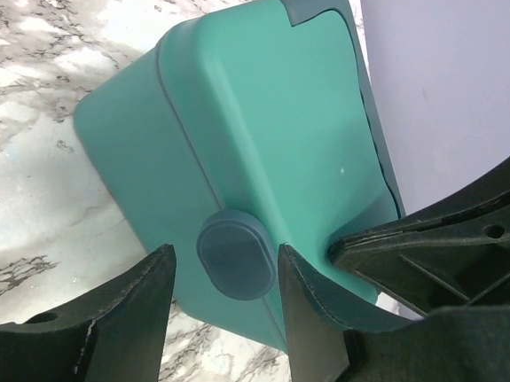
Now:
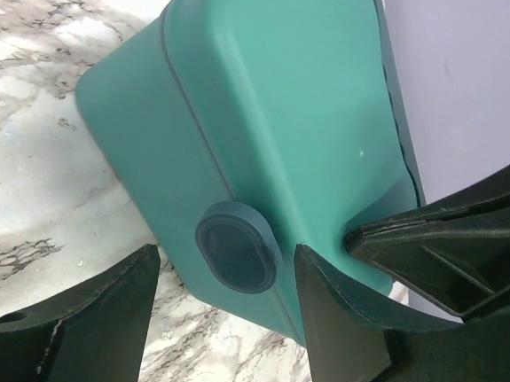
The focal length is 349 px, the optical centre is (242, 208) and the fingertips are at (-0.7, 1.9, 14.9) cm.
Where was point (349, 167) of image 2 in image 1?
[331, 184]
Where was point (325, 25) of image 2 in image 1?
[305, 53]
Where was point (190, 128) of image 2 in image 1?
[182, 147]
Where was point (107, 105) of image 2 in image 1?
[104, 128]
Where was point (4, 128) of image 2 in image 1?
[5, 150]
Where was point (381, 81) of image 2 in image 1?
[359, 104]
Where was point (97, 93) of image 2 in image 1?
[94, 117]
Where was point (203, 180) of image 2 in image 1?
[195, 197]
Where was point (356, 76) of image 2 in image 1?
[335, 100]
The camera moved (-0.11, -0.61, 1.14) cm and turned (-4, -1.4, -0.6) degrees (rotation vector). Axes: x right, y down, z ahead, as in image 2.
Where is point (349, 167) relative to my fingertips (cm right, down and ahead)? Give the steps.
Match in image 1: (331, 184)
Lens distortion: small
With the camera's turn undone = (331, 184) rotated by (4, 1.4, 0.6) degrees = (341, 160)
Parallax in x = 341 - 349 = -8 px, too small to triangulate
Depth: about 19.4 cm
Right of the camera = (x - centre x) * depth / focal length = (349 - 242) * 19.4 / 349 = 5.9 cm
Down from the camera = (y - centre y) * depth / focal length = (167 - 208) * 19.4 / 349 = -2.3 cm
From the fingertips = (right, down, depth) - fingertips = (5.9, -2.3, 19.4) - (-0.7, 1.9, 14.9) = (6.6, -4.2, 4.5) cm
Would the fingertips close on that exact spot? no
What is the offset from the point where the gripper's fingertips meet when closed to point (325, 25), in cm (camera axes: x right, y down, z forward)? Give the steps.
Match in image 1: (305, 53)
Lens distortion: small
With the camera's turn undone = (305, 53) rotated by (4, 1.4, 0.6) degrees = (318, 23)
Parallax in x = 318 - 325 = -7 px, too small to triangulate
Depth: about 17.3 cm
Right of the camera: about 4.2 cm
Down from the camera: about -9.2 cm
From the fingertips = (right, down, depth) - fingertips = (4.2, -9.2, 17.3) - (-0.7, 1.9, 14.9) = (4.9, -11.1, 2.4) cm
Would the fingertips close on that exact spot? no
